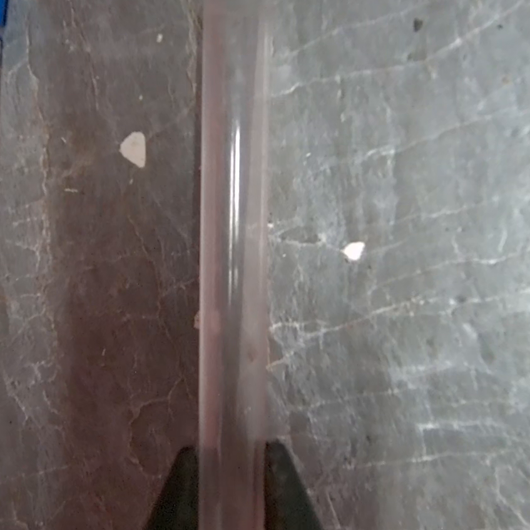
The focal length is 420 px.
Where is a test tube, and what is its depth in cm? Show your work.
Position in the image: (234, 236)
Edges: (200, 292), (266, 292)
Span in the image = 266 - 200 = 66 px
True span ≈ 1.8 cm
Distance = focal length · true span / span in the image = 420 · 1.8 / 66 = 11.5 cm
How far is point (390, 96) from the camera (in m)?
0.094
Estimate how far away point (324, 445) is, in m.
0.110
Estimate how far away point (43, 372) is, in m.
0.138
